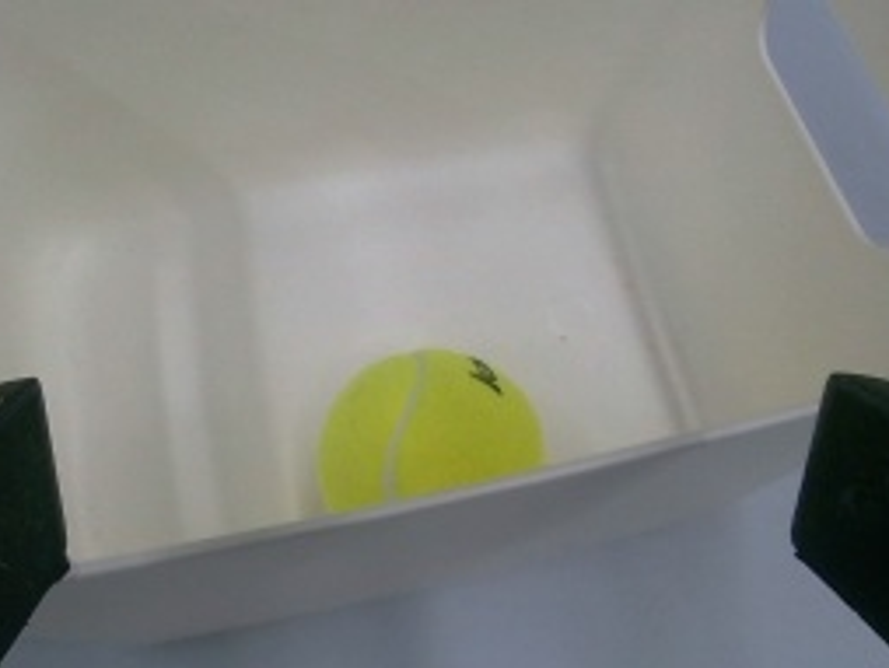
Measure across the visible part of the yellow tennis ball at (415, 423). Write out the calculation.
Actual span ≈ 7.3 cm
Edges: (321, 444), (526, 400)
Span in pixels = √((526 - 321)² + (444 - 400)²) = 210 px
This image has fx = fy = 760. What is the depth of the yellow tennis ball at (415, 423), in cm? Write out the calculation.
Depth = focal length · actual span / span in pixels = 760 · 7.3 / 210 = 26.4 cm
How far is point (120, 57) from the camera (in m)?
0.24
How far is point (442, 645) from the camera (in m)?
0.25
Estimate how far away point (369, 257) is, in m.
0.30
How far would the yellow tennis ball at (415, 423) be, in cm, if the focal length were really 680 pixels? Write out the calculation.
Depth = focal length · actual span / span in pixels = 680 · 7.3 / 210 = 23.6 cm
